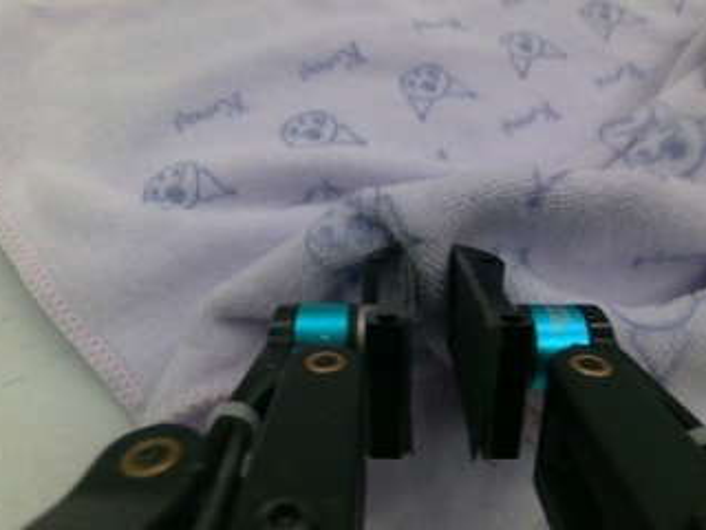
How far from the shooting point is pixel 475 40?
20.7cm

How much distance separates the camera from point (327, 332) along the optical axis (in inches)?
3.34

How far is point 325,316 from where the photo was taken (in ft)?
0.284

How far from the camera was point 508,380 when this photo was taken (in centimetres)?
7.6

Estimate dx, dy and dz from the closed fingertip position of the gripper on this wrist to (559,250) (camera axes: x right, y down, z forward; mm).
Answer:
(38, -11, 11)

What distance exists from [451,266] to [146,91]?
0.141 meters

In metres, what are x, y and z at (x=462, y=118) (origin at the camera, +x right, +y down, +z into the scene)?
(0.042, -0.057, 0.183)

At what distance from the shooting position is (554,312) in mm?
82

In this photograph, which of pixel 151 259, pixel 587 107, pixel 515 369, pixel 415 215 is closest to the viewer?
pixel 515 369

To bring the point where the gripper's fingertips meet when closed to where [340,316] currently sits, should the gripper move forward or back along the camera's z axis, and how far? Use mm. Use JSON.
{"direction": "back", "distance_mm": 26}

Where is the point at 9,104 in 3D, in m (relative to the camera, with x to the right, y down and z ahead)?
(-0.120, -0.056, 0.175)

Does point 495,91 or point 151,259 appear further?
point 495,91

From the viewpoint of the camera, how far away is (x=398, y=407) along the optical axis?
0.080m

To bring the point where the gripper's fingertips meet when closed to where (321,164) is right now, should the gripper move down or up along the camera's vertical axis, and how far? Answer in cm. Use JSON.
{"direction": "up", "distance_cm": 3.9}

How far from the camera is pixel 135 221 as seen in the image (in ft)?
0.447

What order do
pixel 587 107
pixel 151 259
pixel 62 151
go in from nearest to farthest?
pixel 151 259 → pixel 62 151 → pixel 587 107

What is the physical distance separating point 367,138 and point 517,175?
7.3 cm

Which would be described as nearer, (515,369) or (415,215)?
(515,369)

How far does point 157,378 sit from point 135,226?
0.048 m

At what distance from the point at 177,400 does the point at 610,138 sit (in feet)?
0.560

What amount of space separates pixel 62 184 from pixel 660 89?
0.741 ft

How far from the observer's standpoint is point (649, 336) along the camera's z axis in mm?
109

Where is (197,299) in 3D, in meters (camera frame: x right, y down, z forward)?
(-0.040, 0.009, 0.126)

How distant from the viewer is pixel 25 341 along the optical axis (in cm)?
13.5

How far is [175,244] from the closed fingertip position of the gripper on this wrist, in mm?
68

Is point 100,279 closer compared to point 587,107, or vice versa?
point 100,279

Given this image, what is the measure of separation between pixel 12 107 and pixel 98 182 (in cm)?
5.6
